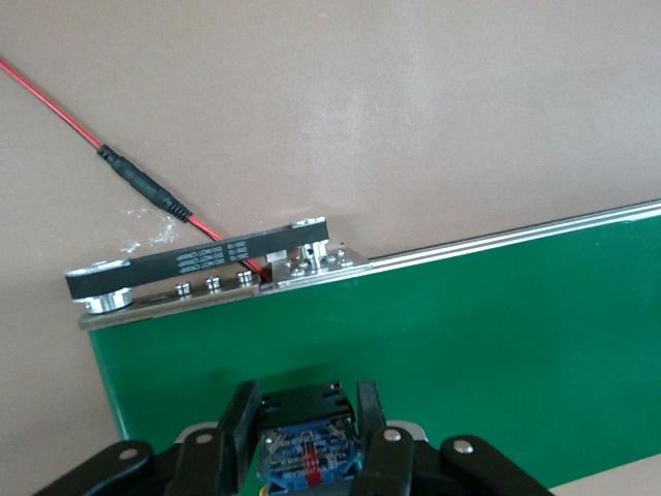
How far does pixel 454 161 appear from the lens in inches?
10.46

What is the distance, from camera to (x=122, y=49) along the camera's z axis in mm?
219

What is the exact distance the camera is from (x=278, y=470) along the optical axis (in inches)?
5.16

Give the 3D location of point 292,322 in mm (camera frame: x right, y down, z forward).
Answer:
(-19, 33, 189)

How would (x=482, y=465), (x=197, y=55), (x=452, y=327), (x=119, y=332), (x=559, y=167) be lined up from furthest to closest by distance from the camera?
(x=559, y=167), (x=197, y=55), (x=452, y=327), (x=119, y=332), (x=482, y=465)

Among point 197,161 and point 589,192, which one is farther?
point 589,192

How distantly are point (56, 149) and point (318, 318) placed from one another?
17.5 cm

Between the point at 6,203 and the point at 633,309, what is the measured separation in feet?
1.168

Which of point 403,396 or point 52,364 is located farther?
point 52,364

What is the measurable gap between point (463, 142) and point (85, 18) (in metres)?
0.232

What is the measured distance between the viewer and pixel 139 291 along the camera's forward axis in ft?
0.611

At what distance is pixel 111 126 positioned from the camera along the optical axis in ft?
0.735

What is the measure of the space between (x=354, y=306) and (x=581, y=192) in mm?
206

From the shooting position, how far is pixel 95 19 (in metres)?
0.215

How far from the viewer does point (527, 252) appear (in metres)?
0.207

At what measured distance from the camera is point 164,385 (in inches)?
7.28

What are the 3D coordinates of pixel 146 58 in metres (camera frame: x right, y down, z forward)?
(-0.105, -0.109, 0.222)
